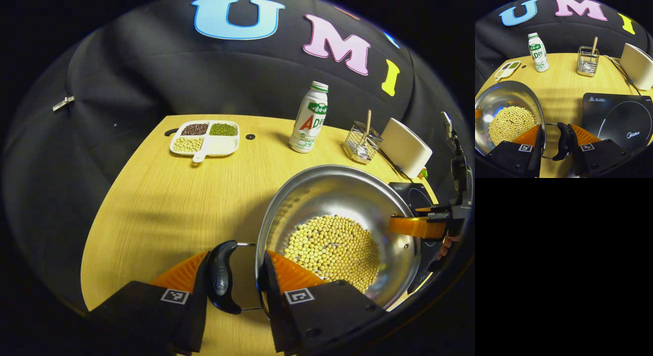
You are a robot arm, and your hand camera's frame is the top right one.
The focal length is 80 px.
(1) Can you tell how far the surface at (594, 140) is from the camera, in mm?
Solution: 74 mm
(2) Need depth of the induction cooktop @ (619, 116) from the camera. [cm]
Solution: 14.6 cm
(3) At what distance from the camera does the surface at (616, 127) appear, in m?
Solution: 0.130 m
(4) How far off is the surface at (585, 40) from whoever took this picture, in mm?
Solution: 485 mm
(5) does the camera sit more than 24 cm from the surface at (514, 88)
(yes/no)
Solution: no
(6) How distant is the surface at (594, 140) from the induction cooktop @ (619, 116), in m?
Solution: 0.119 m
